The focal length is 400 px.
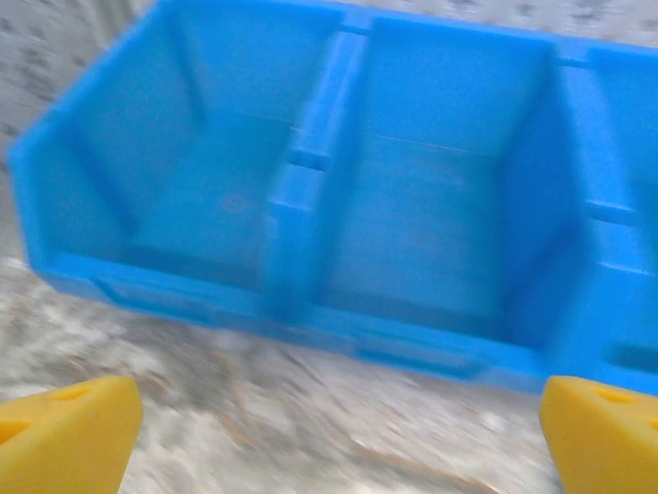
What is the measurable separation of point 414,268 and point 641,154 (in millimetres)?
224

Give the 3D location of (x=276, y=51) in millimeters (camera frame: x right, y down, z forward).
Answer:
(-48, -162, 332)

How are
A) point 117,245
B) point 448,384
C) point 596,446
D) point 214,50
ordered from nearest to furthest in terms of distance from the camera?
point 596,446 < point 448,384 < point 117,245 < point 214,50

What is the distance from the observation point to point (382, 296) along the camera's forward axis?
288mm

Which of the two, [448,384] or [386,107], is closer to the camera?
[448,384]

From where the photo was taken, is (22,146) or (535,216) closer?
(22,146)

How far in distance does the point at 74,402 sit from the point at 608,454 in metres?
0.10

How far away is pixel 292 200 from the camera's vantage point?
19.2 centimetres

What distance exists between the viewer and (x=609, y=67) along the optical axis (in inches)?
11.40

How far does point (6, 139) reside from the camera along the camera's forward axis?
0.36 meters

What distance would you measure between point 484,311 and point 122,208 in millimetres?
268

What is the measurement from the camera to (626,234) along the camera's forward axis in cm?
18.9

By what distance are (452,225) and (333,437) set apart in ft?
0.61

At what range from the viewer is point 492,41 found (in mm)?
293

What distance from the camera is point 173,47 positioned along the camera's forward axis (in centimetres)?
31.5

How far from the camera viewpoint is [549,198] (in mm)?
245

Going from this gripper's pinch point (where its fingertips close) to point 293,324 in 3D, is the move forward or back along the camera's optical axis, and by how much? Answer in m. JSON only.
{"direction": "forward", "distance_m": 0.127}

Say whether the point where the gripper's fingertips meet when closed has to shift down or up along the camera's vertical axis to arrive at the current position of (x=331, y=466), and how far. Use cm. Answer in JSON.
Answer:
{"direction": "down", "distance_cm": 9.0}

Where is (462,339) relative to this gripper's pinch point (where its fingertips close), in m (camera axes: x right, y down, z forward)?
(0.068, 0.014, 0.124)

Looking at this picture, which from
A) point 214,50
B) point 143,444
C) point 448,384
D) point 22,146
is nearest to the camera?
point 22,146

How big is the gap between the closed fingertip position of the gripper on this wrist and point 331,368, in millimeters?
174

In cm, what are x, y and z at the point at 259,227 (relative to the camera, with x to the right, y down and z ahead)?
(-5.8, -1.6, 31.8)

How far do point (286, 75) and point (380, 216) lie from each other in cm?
14.7

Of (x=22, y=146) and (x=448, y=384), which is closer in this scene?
(x=22, y=146)

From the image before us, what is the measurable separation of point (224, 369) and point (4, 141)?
0.985ft

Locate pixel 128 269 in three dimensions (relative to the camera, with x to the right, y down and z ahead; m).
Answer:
(-0.120, 0.012, 0.233)

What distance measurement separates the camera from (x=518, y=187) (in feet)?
0.99
